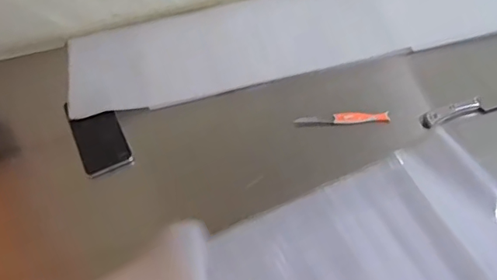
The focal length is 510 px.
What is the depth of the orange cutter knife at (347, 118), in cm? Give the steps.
Edges: (293, 121), (390, 118)
Real size parallel to the image plane: about 15.3 cm
Size in the image = sqrt((390 - 293)^2 + (121 - 118)^2) = 97 px
Distance from the camera = focal length * real size / size in the image = 510 * 15.3 / 97 = 80.4 cm
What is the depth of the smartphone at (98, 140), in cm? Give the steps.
Edges: (66, 102), (92, 178)
Real size parallel to the image plane: about 12.6 cm
Size in the image = sqrt((92 - 66)^2 + (178 - 102)^2) = 80 px
Distance from the camera = focal length * real size / size in the image = 510 * 12.6 / 80 = 80.3 cm
